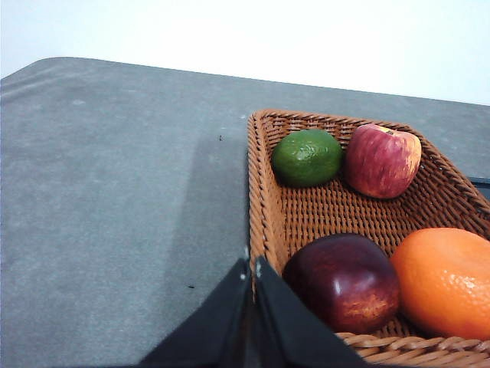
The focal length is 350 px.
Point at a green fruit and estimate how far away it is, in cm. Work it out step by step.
Pixel: (306, 157)
Edges: (271, 158), (341, 158)
Apparent size = 341 - 271 = 70 px
True size ≈ 7.3 cm
Depth = focal length × true size / apparent size = 350 × 7.3 / 70 = 36.5 cm
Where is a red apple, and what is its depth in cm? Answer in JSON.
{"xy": [382, 160], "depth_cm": 32.5}
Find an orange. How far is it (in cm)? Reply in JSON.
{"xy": [444, 283], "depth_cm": 20.3}
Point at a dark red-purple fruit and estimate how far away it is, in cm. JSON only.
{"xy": [342, 280], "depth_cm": 19.0}
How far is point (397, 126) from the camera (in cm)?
40.1
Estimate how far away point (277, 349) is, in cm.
7.5
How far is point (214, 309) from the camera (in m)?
0.089
